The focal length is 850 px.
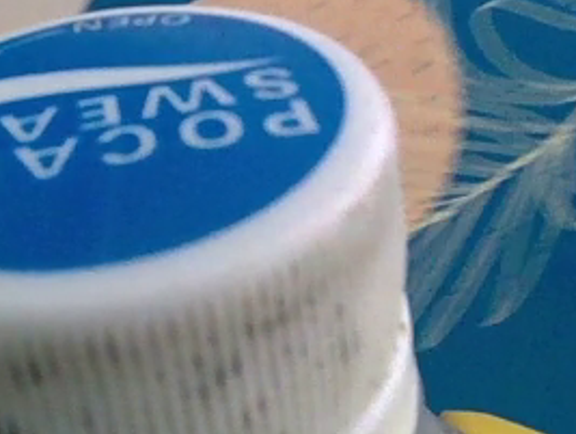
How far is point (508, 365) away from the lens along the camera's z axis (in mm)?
515

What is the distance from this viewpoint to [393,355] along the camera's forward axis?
63mm

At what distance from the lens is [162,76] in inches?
2.57

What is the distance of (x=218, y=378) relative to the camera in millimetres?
50

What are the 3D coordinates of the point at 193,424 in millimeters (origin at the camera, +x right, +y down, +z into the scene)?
(-6, 12, 50)

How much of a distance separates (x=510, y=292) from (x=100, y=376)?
17.97 inches

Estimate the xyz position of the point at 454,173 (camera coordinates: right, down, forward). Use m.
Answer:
(0.082, -0.022, 0.428)

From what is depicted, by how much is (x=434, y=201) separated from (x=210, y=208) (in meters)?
0.392

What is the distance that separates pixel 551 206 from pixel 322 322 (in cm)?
42.4

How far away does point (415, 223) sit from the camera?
0.441 metres

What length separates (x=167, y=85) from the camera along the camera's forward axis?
6.4cm

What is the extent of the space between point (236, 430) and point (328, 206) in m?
0.015

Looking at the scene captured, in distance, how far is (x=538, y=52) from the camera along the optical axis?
40.1 centimetres

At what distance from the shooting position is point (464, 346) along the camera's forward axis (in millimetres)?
499

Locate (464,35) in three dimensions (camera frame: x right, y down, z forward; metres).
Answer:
(0.080, -0.083, 0.387)

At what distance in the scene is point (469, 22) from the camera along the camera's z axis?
1.259 feet
